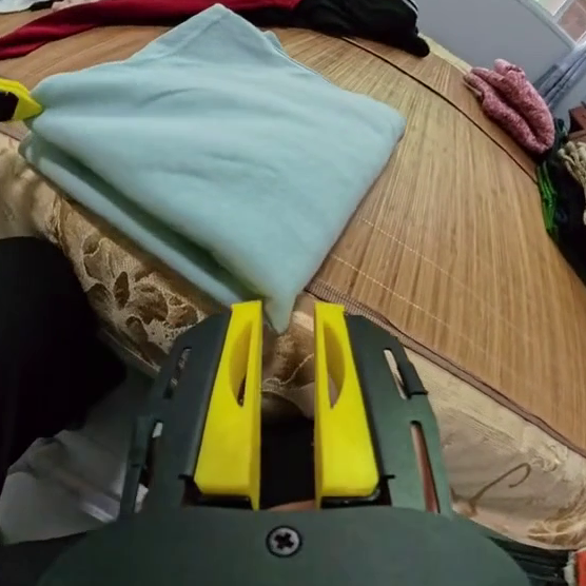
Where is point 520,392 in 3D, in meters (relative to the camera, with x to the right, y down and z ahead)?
(0.358, 0.147, 0.362)

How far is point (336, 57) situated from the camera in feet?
2.270

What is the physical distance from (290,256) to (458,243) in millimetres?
348

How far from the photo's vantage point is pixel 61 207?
0.282m

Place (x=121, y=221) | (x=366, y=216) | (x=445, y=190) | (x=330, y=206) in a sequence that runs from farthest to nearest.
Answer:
1. (x=445, y=190)
2. (x=366, y=216)
3. (x=330, y=206)
4. (x=121, y=221)

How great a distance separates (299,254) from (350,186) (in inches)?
5.16

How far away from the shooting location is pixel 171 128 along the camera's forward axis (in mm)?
267

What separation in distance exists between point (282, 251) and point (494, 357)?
0.354 metres

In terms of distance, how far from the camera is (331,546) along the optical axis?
1.62 inches

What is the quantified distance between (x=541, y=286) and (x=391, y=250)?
0.445 m

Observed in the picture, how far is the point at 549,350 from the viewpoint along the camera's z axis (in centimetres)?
44.2

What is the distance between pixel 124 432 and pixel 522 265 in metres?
1.119

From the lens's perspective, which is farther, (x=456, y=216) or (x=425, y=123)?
(x=425, y=123)

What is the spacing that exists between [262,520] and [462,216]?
0.596 metres

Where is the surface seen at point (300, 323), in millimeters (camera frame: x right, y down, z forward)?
(8, 31, 302)

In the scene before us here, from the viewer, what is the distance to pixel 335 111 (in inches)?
15.45

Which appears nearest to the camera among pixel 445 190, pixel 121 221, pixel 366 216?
pixel 121 221

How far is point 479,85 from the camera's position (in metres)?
0.977

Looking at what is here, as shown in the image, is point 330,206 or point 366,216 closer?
point 330,206

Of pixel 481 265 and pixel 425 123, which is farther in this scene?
pixel 425 123

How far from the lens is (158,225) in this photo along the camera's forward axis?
25.2 cm

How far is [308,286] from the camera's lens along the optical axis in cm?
32.1

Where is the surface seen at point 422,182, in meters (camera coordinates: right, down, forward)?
(0.241, -0.210, 0.505)
